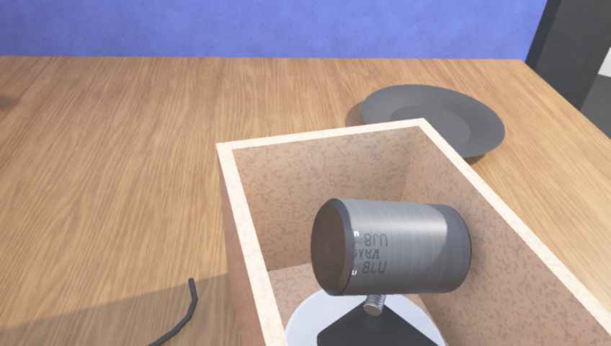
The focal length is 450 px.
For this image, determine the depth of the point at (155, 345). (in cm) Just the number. 41.2
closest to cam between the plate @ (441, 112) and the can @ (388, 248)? can
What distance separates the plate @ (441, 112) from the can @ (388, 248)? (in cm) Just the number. 52.0
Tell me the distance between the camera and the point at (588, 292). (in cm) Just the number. 27.6
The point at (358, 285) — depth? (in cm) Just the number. 32.2
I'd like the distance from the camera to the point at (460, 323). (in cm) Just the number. 40.2
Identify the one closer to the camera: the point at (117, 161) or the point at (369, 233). point at (369, 233)
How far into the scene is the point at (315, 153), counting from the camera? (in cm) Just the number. 40.9
